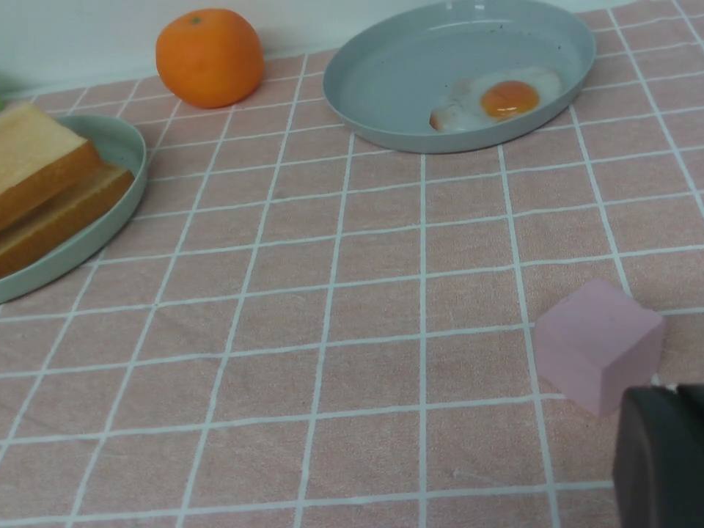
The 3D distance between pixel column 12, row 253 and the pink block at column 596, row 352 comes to 33.0 centimeters.
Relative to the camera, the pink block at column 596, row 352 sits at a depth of 23.8 centimeters.
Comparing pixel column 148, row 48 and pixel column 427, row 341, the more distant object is pixel column 148, row 48.
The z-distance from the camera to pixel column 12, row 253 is 40.2 centimeters.
